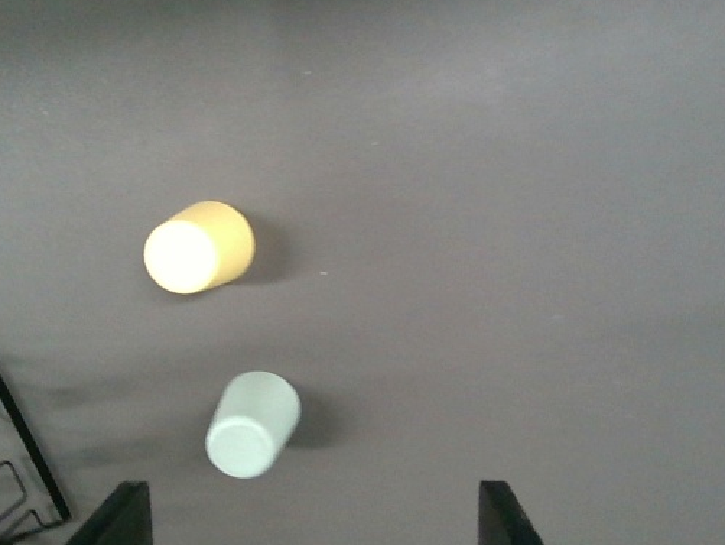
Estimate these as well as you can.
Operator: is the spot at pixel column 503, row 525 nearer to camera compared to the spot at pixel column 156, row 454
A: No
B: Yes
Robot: B: Yes
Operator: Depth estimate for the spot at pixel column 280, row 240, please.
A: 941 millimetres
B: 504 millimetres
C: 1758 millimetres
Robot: B: 504 millimetres
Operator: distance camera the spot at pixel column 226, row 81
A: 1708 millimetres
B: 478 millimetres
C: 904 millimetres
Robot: B: 478 millimetres
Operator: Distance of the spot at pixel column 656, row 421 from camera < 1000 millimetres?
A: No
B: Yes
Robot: B: Yes
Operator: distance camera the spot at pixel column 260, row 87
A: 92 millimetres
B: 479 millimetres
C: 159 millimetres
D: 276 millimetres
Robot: B: 479 millimetres
